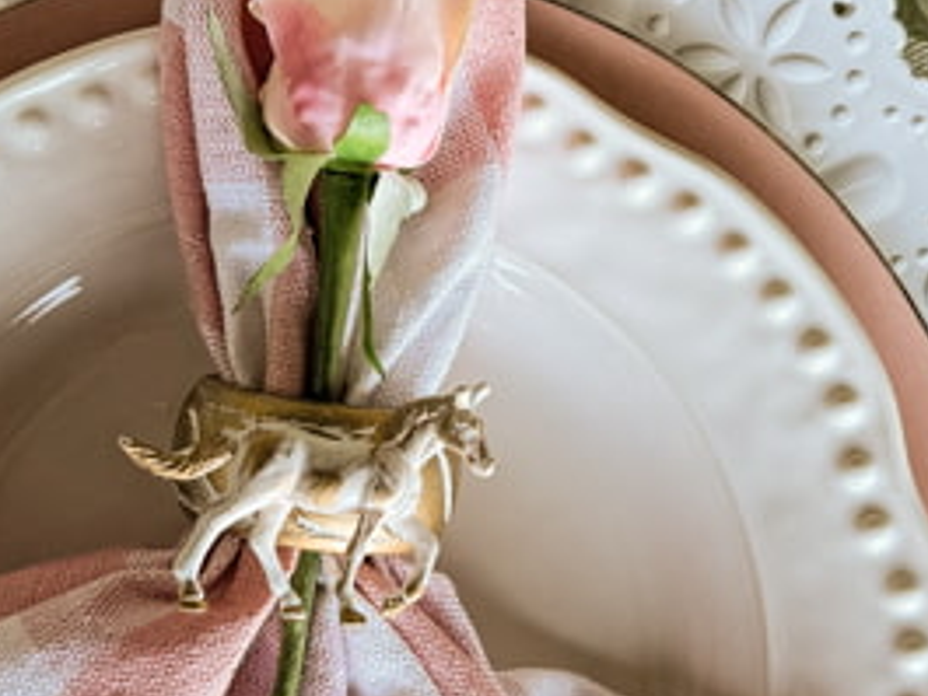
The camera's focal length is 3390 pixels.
<question>Need to know how long the horse figurine at (316,484) is before moving on. I need it in cm. A rough figure will do.</question>
<answer>Roughly 6 cm.</answer>
<question>Depth reading at the pink charger plate at (127,8), in cm? A rough figure will do.</question>
<answer>Roughly 60 cm.</answer>
